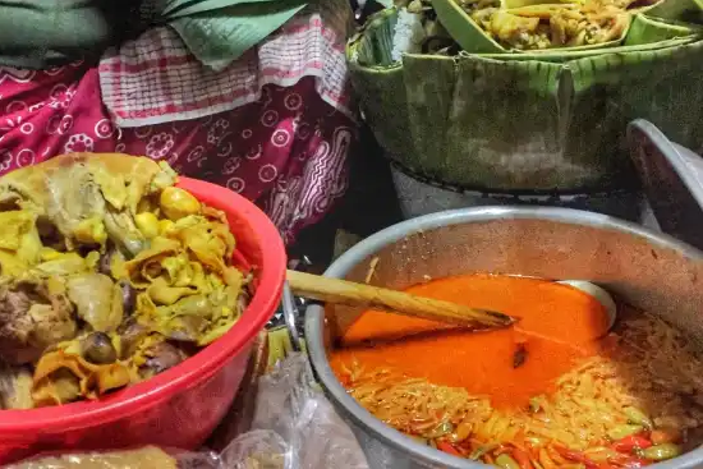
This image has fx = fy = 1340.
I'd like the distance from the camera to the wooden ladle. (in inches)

46.2 inches

